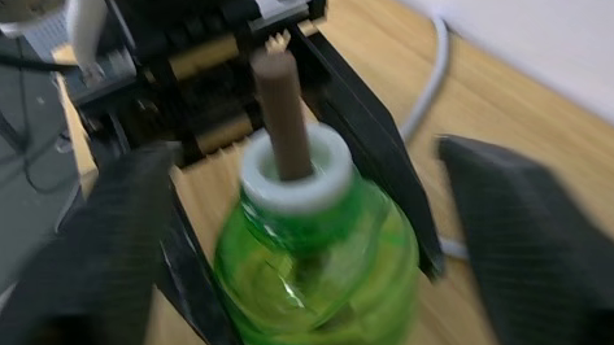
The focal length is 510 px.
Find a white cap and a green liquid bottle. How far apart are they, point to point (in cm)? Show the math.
White cap: pixel (307, 196), depth ~ 10.1 cm
Green liquid bottle: pixel (314, 265), depth ~ 10.8 cm
Gap across the image ~ 1.6 cm
Depth gap = 10.8 - 10.1 = 0.7 cm
Distance = sqrt(gap across the image**2 + depth gap**2) = sqrt(1.6**2 + 0.7**2) = 1.7 cm
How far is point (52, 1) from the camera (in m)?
0.21
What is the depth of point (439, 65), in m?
0.37
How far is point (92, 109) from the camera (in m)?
0.14
